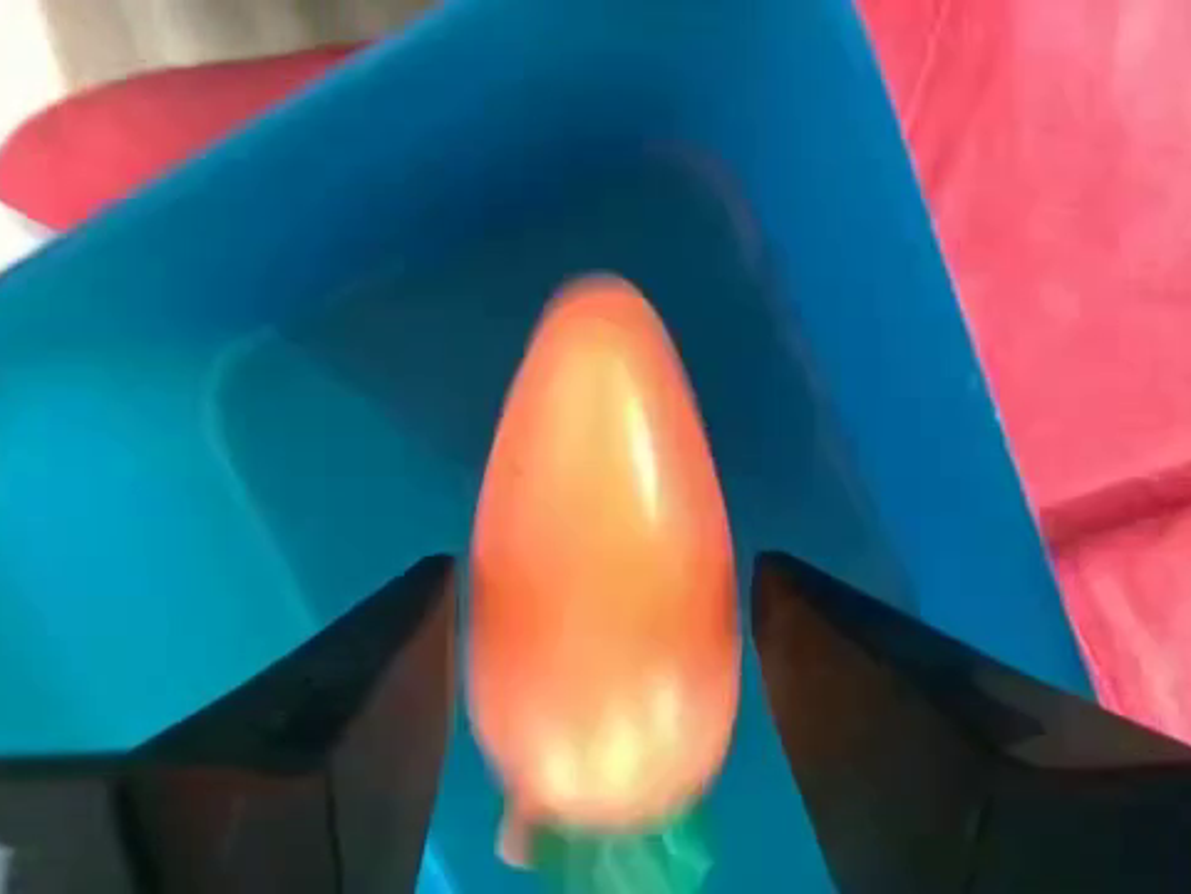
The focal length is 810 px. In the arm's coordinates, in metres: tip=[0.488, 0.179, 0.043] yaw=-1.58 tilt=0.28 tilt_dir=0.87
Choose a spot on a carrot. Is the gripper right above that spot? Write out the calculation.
Carrot: pixel (604, 559)
Spot straight below the gripper: (616, 584)
Error right in the picture ≈ 0.000 m
Error up in the picture ≈ 0.008 m
Picture right, in the arm's axes = (cos(yaw), sin(yaw)) = (cos(-1.58), sin(-1.58)) = (-0.009, -1.000)
Picture up, in the arm's axes = (-sin(yaw), cos(yaw)) = (1.000, -0.009)
Move = error right × picture right + error up × picture up = 0.000 × (-0.009, -1.000) + 0.008 × (1.000, -0.009) = (0.008, 0.000) m
Target = tip + move = (0.488, 0.179) + (0.008, 0.000) = (0.496, 0.179) m
Distance to move = √(0.008² + 0.000²) = 0.008 m
Lined up (within 0.02 m)? 0.008 < 0.02, so yes
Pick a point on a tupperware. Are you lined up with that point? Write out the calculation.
Tupperware: pixel (102, 473)
Spot straight below the gripper: (616, 584)
Error right in the picture ≈ -0.085 m
Error up in the picture ≈ 0.009 m
Picture right, in the arm's axes = (cos(yaw), sin(yaw)) = (cos(-1.58), sin(-1.58)) = (-0.009, -1.000)
Picture up, in the arm's axes = (-sin(yaw), cos(yaw)) = (1.000, -0.009)
Move = error right × picture right + error up × picture up = -0.085 × (-0.009, -1.000) + 0.009 × (1.000, -0.009) = (0.010, 0.085) m
Target = tip + move = (0.488, 0.179) + (0.010, 0.085) = (0.498, 0.264) m
Distance to move = √(0.010² + 0.085²) = 0.086 m
Lined up (within 0.02 m)? 0.086 ≥ 0.02, so no
